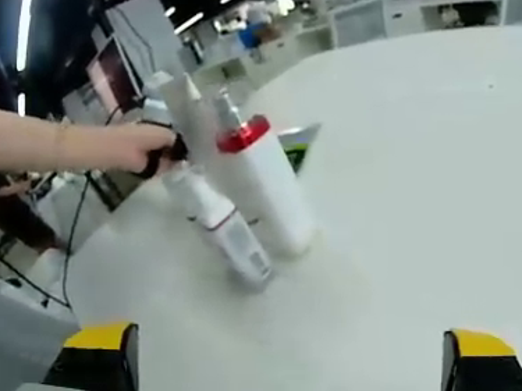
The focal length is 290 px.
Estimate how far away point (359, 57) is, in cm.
81.4
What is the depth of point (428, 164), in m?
0.294
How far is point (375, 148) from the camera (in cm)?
36.4
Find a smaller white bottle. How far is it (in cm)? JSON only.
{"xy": [205, 206], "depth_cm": 20.9}
